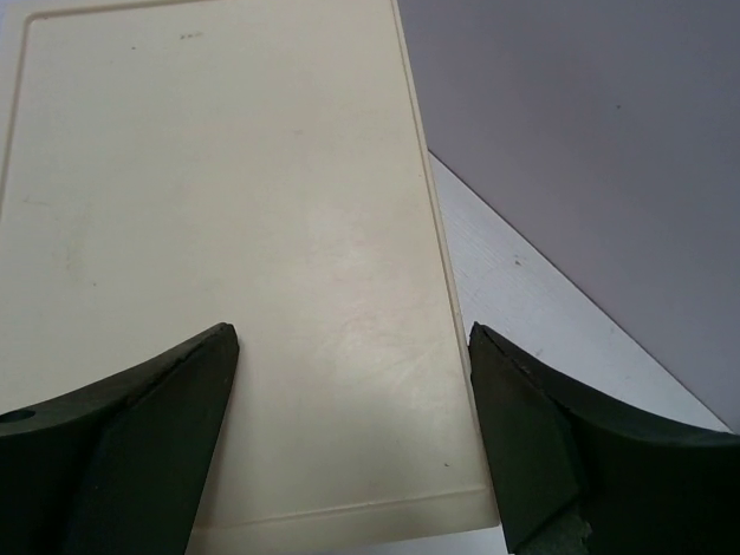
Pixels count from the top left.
### Give an estimate of the distance between the spot at (215, 406) and the spot at (79, 455). [mm]
62 millimeters.

### Give an estimate of the distance between the spot at (502, 259) and the spot at (196, 95). [mm]
301 millimeters.

### Give an estimate of the distance between the spot at (325, 106) and the spot at (701, 99). [mm]
184 millimeters.

### farther from camera: the spot at (196, 95) than the spot at (502, 259)?
No.

### What's the camera depth reading for the spot at (176, 390) in mm?
105 millimeters.

### Please determine whether the spot at (215, 406) is closer to the camera than the spot at (701, 99).
Yes.

### Along the viewing direction, how far away is the spot at (79, 455) in mm?
71 millimeters.

